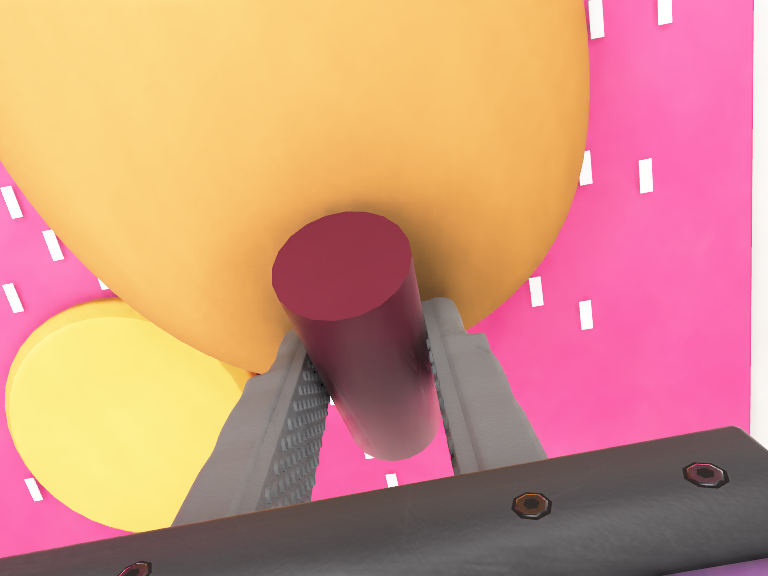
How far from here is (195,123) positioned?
142 millimetres

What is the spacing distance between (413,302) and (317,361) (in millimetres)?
31

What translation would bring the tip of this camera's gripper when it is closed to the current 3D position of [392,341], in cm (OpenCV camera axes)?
(0.5, -0.5, -4.9)

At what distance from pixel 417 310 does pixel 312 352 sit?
3.0 centimetres

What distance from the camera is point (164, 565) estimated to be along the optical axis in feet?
0.22

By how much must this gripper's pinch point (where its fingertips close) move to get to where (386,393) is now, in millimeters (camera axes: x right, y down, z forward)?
(4, 11, -32)

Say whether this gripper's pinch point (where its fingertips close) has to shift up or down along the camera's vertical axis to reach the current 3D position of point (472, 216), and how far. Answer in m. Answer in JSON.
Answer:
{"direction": "up", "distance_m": 0.041}

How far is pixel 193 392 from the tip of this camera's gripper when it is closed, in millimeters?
148

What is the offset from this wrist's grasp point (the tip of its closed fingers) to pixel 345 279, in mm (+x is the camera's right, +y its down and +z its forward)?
(-6, -21, -55)

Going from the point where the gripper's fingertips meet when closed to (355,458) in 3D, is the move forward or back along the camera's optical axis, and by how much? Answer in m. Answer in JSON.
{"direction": "forward", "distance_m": 0.128}

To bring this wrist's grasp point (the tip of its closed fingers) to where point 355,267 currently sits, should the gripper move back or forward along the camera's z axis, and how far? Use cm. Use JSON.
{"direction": "back", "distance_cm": 5.3}

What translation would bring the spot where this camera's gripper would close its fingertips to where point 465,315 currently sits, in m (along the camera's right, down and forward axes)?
(0.033, -0.009, 0.010)

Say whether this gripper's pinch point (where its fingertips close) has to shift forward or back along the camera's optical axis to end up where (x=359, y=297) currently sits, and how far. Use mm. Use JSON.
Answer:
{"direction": "back", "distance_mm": 59}

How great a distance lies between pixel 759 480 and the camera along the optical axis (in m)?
0.06

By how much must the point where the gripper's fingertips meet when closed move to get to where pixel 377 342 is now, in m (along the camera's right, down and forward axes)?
(0.001, -0.005, -0.052)

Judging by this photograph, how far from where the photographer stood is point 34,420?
0.29m

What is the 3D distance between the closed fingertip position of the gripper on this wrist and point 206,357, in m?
0.13

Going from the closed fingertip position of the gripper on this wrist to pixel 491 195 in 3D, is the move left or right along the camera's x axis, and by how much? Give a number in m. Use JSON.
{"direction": "right", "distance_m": 0.036}

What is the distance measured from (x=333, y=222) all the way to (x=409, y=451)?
0.297ft

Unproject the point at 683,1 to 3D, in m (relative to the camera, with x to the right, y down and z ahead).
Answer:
(0.134, -0.128, 0.238)
